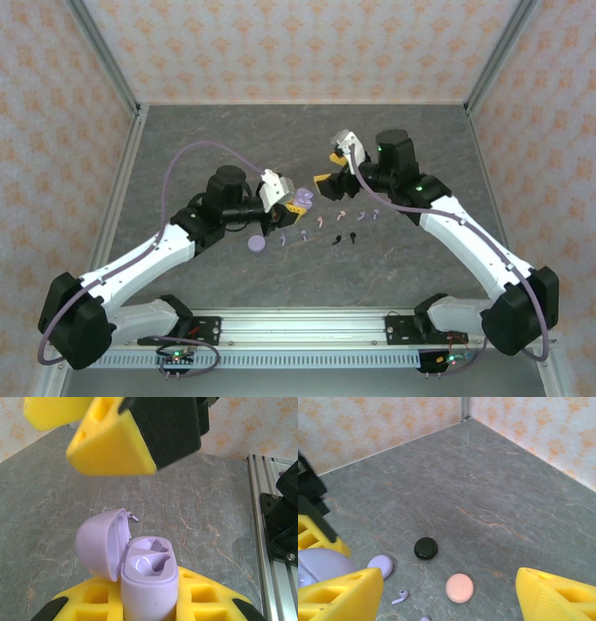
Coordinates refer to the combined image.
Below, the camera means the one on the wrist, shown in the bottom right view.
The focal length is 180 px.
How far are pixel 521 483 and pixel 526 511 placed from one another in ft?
0.324

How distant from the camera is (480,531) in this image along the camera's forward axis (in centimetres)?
40.7

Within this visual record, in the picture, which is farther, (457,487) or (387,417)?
(387,417)

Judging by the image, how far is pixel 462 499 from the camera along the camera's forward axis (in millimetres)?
471

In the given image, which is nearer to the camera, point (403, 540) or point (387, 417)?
point (403, 540)

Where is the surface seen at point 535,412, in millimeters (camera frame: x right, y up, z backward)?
(256, 281, -532)

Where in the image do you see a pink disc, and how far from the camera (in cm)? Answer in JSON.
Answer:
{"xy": [459, 588], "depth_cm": 31.5}

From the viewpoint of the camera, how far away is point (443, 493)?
489 mm

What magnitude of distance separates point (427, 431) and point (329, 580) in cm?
78.6

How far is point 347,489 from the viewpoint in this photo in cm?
52.8

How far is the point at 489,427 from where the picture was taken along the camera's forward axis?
0.708 meters

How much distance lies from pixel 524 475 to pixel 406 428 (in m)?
0.491

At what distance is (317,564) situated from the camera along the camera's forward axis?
0.098 m

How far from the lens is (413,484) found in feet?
1.709

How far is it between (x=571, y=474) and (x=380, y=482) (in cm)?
55.2

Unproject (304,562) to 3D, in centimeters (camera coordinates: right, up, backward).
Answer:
(-7.8, -3.0, -9.8)

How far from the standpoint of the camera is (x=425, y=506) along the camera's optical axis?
0.464m

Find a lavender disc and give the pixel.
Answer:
[380,565]

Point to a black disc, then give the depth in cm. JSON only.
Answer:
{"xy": [425, 548], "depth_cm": 36.8}
